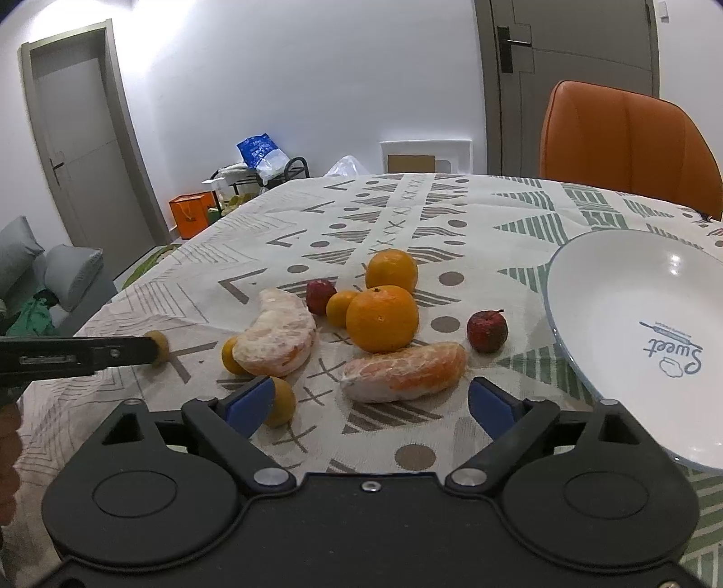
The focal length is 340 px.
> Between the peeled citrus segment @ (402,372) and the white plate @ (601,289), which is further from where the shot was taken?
the white plate
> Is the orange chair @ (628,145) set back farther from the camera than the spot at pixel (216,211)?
no
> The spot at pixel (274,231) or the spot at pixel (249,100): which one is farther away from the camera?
the spot at pixel (249,100)
